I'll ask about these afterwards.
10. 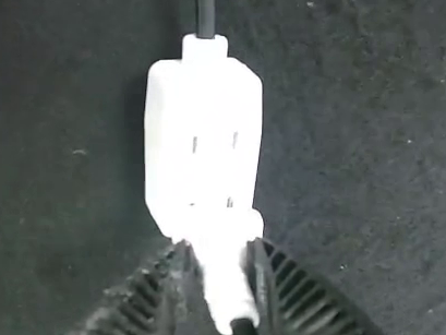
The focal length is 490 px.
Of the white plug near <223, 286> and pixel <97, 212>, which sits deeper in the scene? It's pixel <97, 212>.
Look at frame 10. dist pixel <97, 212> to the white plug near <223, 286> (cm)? It's about 5.3cm.
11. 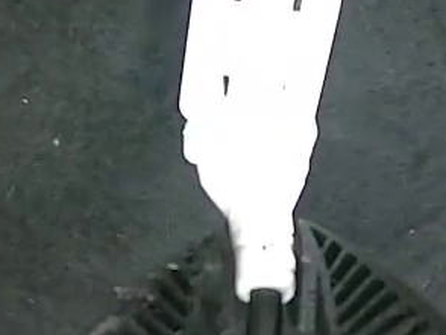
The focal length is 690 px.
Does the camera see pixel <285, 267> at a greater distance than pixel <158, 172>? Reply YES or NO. NO
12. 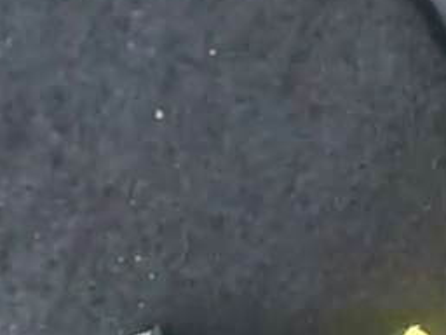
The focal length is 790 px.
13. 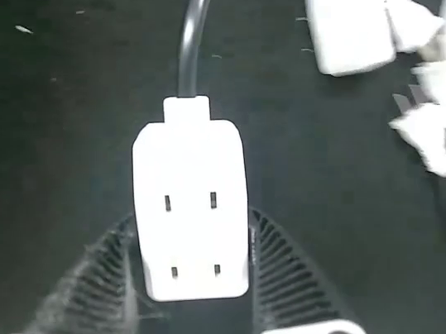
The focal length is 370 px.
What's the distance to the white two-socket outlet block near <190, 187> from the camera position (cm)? The white two-socket outlet block near <190, 187> sits about 11.3cm away.
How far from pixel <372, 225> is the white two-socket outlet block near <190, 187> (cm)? My estimate is 14.7cm.
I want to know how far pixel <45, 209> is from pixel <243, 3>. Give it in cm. Somewhere around 14.2cm.
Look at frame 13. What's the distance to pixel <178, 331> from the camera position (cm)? I'd estimate 19.0cm.
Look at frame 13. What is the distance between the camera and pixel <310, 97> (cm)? That's 20.8cm.
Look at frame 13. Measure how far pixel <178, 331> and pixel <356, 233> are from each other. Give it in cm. About 11.3cm.
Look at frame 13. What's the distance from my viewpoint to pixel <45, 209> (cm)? Roughly 17.3cm from the viewpoint.
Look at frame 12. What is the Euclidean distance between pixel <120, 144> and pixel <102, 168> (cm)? Just about 0.4cm.
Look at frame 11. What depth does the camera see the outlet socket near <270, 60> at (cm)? 14.1cm or so.
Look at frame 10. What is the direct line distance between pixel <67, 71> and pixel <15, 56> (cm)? Roughly 1.3cm.
